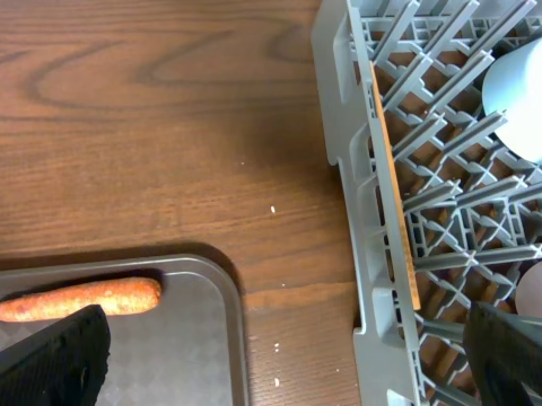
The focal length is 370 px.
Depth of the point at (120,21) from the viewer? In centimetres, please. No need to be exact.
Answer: roughly 38 centimetres
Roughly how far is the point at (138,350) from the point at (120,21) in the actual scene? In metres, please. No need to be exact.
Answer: roughly 0.32 metres
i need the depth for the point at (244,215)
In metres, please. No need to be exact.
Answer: roughly 0.34 metres
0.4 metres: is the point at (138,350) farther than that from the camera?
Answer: no
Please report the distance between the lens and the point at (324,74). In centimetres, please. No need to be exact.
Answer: roughly 35 centimetres
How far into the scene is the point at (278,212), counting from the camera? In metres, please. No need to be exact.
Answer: roughly 0.34 metres
